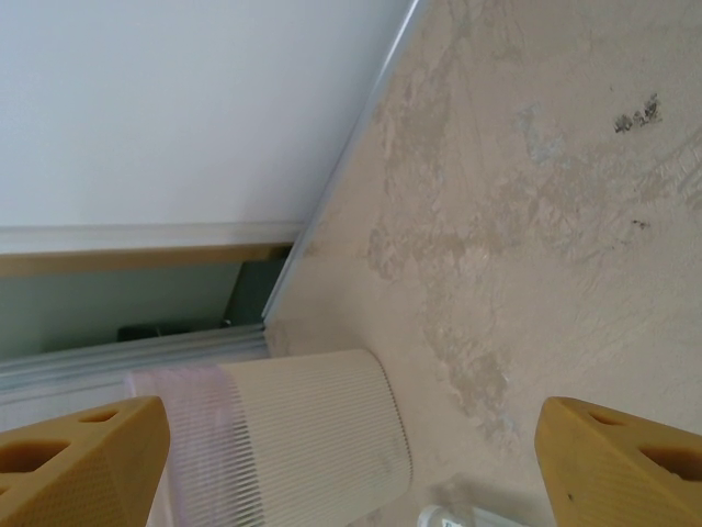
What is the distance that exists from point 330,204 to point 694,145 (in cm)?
47.8

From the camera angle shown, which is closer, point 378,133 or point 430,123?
point 430,123

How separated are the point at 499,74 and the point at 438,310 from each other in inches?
9.70

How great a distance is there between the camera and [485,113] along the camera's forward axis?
41.0 centimetres

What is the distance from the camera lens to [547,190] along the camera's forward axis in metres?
0.360

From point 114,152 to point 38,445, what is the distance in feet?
2.017

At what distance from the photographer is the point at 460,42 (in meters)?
0.431

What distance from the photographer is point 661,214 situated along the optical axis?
11.38 inches

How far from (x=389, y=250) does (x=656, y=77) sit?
32.8 centimetres

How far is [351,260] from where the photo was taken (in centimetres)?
63.7

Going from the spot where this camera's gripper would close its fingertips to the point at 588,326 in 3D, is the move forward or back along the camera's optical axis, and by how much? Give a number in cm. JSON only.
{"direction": "forward", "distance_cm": 24.4}

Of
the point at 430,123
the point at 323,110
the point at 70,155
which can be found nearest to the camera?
the point at 430,123

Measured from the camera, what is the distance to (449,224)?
461 mm

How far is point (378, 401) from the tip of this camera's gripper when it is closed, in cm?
48.3

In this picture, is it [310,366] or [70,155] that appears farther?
[70,155]

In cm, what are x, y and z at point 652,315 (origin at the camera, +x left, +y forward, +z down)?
(-21.1, 29.8, 3.8)

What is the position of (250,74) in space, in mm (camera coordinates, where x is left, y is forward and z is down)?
(129, 569, -247)

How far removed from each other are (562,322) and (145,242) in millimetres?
682

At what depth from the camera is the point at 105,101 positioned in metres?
0.530

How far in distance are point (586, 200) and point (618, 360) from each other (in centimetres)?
12.3

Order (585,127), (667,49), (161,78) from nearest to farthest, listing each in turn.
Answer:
1. (667,49)
2. (585,127)
3. (161,78)

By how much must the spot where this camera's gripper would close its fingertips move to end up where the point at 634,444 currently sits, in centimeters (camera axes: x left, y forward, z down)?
(-4.6, -2.4, -0.4)

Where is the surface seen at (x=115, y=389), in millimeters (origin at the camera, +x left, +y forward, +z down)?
(460, 849, 254)

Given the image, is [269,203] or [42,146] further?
[269,203]

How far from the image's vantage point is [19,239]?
659 millimetres

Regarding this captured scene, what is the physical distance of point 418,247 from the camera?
50.7 cm

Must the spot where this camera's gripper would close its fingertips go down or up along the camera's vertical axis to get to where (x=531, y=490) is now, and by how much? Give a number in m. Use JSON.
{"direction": "down", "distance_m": 0.175}
